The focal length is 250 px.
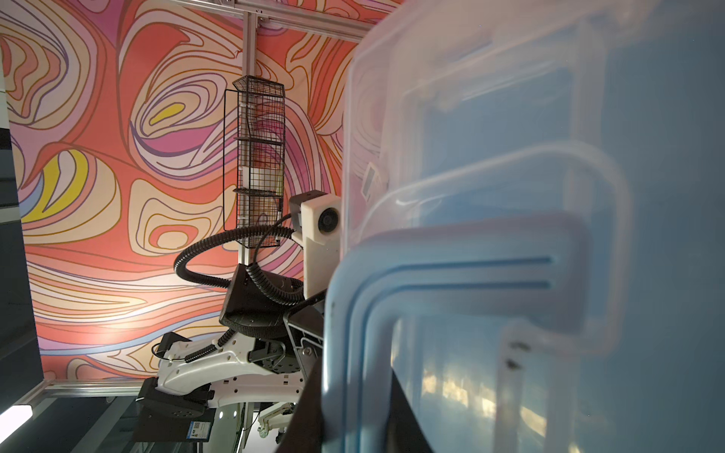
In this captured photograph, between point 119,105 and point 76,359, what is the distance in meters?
0.697

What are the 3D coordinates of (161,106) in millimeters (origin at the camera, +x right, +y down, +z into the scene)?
(-493, -297, 672)

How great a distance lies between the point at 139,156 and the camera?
682 millimetres

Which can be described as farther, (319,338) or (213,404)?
(213,404)

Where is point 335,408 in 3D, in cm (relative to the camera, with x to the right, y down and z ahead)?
(-0.3, 4.2, 6.3)

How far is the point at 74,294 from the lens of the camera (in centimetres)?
71.1

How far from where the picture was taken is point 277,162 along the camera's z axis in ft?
2.352

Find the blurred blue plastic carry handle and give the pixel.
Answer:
(450, 255)

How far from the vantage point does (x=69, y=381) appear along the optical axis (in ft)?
2.451

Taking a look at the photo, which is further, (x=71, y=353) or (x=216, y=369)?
(x=71, y=353)

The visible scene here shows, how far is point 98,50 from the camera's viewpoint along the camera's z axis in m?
0.632

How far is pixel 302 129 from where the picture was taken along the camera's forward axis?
0.742m

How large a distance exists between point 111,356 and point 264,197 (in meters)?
0.649

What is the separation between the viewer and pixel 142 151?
68.1cm

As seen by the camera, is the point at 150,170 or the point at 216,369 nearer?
the point at 216,369

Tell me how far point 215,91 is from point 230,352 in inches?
25.07

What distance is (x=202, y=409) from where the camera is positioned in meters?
0.397

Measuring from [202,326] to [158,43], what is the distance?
2.425ft
